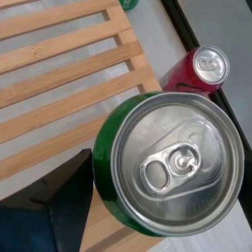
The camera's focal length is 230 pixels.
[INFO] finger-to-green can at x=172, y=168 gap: 2 cm
